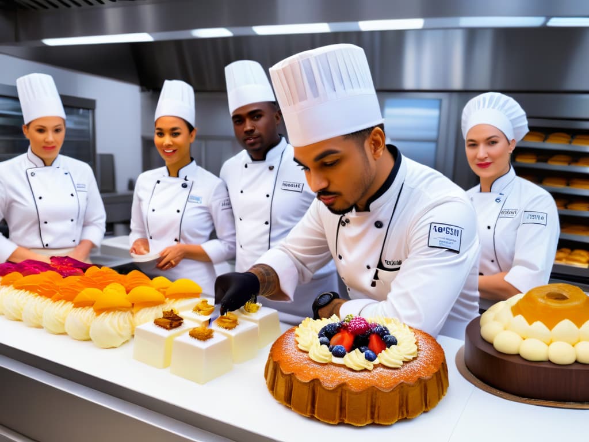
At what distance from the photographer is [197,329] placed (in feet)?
3.84

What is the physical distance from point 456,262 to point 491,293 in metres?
0.94

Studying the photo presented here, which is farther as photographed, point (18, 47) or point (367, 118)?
point (18, 47)

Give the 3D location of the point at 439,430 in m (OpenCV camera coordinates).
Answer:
(0.29, 0.42, 0.93)

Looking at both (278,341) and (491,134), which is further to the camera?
(491,134)

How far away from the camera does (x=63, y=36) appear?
2523 mm

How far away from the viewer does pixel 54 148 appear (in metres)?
2.62

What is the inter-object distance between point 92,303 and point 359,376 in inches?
34.0

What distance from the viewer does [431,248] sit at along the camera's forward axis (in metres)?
1.38

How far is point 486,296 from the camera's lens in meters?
2.22

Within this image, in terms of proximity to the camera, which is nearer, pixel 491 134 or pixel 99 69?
pixel 491 134

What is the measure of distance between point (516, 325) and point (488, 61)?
107 inches

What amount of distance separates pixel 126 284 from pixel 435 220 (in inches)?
39.6

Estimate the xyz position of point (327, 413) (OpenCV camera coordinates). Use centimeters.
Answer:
(7, 39, 95)

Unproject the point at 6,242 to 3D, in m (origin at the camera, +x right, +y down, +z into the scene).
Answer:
(-1.50, 0.11, 2.42)

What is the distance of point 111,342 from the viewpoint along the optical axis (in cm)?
132

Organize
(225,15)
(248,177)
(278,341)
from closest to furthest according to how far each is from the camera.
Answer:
1. (278,341)
2. (225,15)
3. (248,177)

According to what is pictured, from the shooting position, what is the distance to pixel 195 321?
4.35ft

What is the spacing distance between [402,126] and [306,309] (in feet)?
6.29

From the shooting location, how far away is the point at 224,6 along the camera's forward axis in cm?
211

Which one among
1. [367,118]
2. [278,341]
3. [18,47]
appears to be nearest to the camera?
[278,341]

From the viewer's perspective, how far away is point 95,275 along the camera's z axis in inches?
63.4

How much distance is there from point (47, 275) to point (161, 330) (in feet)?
2.21
